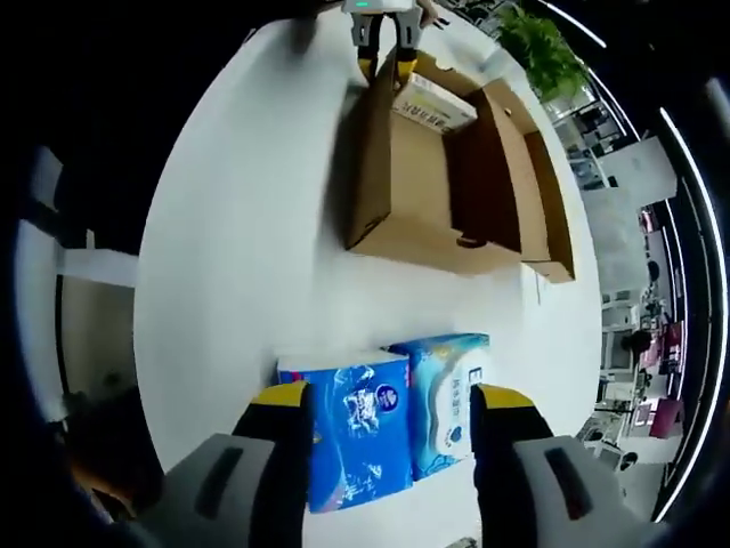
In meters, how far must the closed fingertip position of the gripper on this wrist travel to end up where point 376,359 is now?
0.053

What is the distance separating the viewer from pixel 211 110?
0.178 metres

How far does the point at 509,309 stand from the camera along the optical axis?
1.076ft

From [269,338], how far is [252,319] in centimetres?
2.2

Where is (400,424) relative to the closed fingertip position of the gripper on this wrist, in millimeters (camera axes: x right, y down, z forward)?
(4, 57, 34)

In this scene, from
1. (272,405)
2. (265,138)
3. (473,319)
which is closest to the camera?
(272,405)

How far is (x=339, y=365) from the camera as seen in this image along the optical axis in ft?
0.518

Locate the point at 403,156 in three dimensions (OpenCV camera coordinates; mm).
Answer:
(28, -156, 281)

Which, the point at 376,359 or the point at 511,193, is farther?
the point at 511,193

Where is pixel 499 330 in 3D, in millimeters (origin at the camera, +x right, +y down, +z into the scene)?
(168, 74, 310)

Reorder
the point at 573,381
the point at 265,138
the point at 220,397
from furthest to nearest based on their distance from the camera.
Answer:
1. the point at 573,381
2. the point at 265,138
3. the point at 220,397

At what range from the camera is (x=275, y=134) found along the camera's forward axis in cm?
21.3

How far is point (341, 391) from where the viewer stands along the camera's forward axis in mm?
148

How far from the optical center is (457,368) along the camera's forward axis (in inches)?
7.23

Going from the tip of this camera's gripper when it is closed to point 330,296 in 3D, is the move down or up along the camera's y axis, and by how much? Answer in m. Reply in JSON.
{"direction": "up", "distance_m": 0.039}

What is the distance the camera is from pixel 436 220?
0.930ft

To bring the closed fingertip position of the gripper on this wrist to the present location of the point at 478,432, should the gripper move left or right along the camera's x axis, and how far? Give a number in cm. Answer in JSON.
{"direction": "right", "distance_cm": 2.6}

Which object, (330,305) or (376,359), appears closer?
(376,359)

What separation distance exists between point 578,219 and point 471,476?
831 mm

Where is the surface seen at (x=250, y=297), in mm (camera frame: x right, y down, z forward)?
(-112, 16, 184)

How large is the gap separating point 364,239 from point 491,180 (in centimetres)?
18.3

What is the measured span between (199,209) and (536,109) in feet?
4.243

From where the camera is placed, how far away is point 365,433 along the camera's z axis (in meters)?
0.148

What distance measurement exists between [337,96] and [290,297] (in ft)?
0.892

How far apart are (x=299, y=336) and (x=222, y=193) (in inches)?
6.05

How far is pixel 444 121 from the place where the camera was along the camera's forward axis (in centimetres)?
29.5
